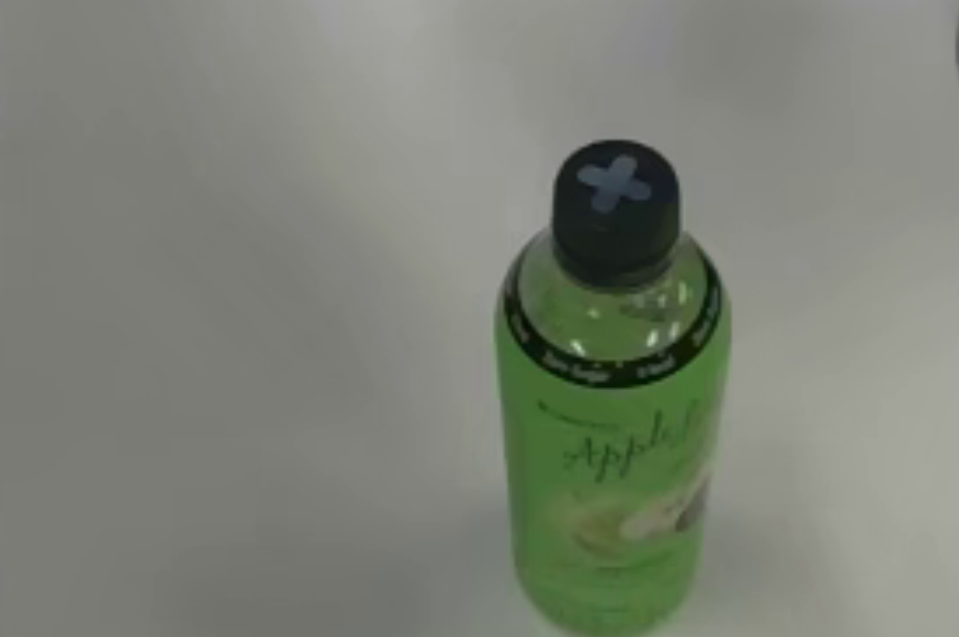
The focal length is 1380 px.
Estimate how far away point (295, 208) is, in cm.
58.7
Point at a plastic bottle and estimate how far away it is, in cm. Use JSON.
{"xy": [610, 351], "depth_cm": 34.2}
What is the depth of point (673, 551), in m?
0.424
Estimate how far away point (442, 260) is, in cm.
56.9
